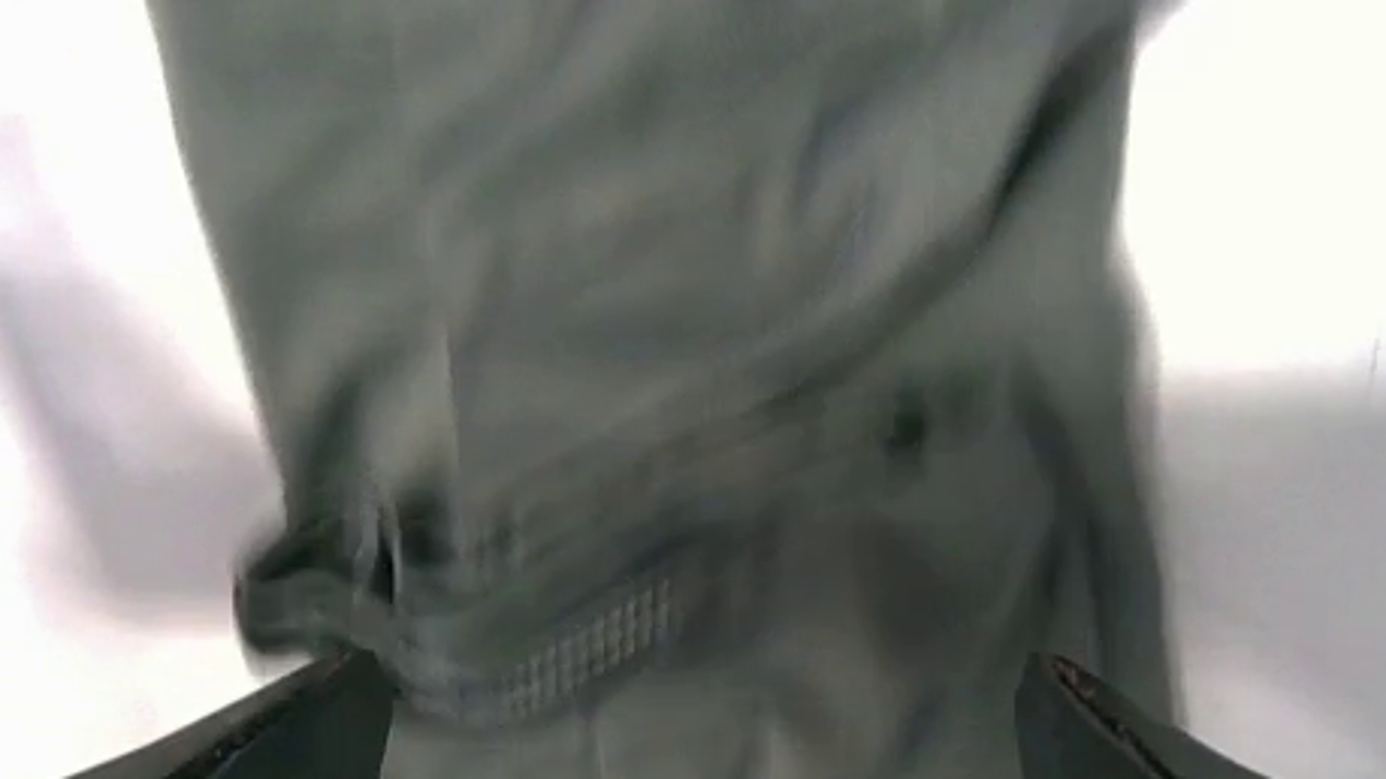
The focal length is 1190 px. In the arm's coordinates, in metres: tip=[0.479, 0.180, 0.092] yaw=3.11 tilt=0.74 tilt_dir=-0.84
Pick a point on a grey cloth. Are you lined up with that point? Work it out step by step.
Grey cloth: at (650, 155)
Where the gripper would land if lowered vertically: (935, 517)
Error right in the image ≈ -0.059 m
Error up in the image ≈ 0.057 m
Image right, in the arm's axes = (cos(yaw), sin(yaw)) = (cos(3.11), sin(3.11)) = (-1.000, 0.032)
Image up, in the arm's axes = (-sin(yaw), cos(yaw)) = (-0.032, -1.000)
Move = error right · image right + error up · image up = -0.059 · (-1.000, 0.032) + 0.057 · (-0.032, -1.000) = (0.057, -0.059) m
Target = tip + move = (0.479, 0.180) + (0.057, -0.059) = (0.536, 0.121) m
Length of the move = √(0.057² + (-0.059)²) = 0.082 m
Lined up (within 0.02 m)? 0.082 ≥ 0.02, so no
